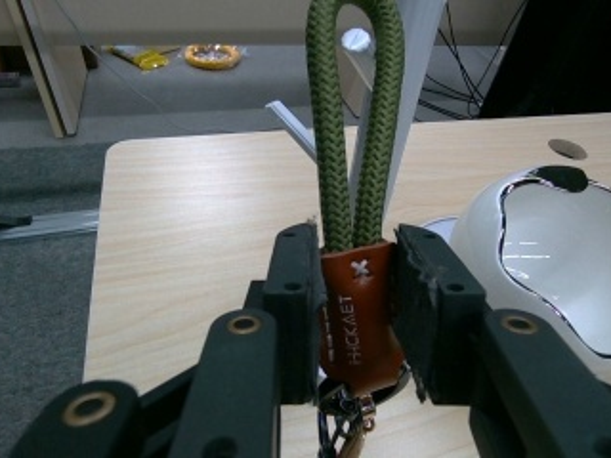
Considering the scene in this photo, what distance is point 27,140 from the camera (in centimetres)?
146.3

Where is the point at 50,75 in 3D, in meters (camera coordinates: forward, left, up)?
(1.366, 0.828, 0.501)

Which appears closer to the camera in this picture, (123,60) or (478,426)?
(478,426)

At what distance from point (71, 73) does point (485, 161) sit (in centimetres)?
161.6

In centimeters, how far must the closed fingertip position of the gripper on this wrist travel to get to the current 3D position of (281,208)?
27.6

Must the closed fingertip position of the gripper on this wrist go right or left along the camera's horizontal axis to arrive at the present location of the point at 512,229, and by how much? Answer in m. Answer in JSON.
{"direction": "right", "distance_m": 0.139}

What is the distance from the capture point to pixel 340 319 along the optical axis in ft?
0.308

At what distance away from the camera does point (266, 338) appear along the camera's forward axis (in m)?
0.065

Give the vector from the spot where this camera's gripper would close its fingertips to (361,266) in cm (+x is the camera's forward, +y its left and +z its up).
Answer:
(-1.9, 0.2, -0.2)

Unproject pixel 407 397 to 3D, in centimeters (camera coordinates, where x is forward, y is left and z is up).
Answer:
(26.1, -6.6, -10.8)

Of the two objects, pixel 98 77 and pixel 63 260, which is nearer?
pixel 63 260

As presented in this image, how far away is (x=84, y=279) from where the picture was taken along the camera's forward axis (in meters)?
1.065

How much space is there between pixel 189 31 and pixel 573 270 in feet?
4.702

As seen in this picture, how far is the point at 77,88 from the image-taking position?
1.626 metres

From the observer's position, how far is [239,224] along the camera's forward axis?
1.191ft

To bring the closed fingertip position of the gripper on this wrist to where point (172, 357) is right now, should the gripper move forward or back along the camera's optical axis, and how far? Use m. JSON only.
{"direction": "forward", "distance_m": 0.154}

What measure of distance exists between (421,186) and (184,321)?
10.73 inches

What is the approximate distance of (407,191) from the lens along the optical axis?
420mm

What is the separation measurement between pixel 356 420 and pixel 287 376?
1.19 inches

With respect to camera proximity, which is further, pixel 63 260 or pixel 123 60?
pixel 123 60

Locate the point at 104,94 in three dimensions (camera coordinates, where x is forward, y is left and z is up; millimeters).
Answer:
(1750, 839, 563)

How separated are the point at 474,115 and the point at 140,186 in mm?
1715

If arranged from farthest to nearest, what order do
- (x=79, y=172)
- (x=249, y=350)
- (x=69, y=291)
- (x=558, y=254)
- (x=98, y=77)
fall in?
(x=98, y=77)
(x=79, y=172)
(x=69, y=291)
(x=558, y=254)
(x=249, y=350)

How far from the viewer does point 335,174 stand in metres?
0.095

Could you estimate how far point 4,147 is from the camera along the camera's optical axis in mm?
1421

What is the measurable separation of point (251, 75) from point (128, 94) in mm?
584

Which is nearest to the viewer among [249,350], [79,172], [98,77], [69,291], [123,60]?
[249,350]
